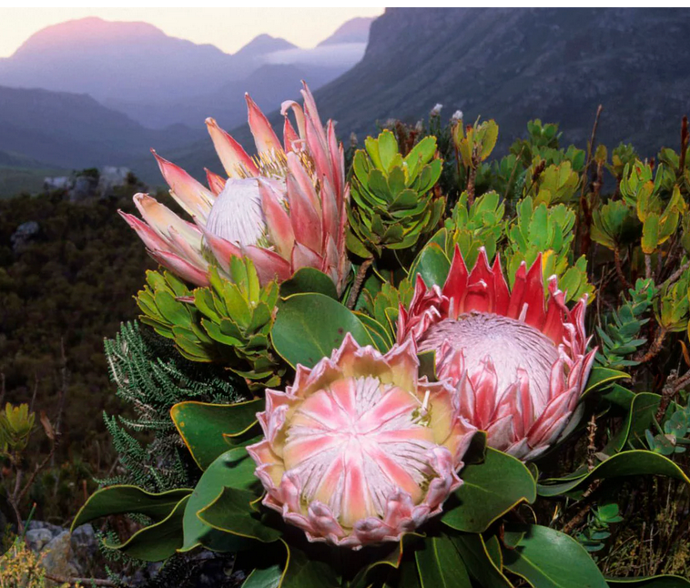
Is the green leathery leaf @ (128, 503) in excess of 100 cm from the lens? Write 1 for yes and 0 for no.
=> 0
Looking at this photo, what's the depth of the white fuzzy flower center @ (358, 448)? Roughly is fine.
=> 49 cm
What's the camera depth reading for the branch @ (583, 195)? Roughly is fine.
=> 87 cm
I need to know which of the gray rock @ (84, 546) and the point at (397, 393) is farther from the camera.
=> the gray rock @ (84, 546)
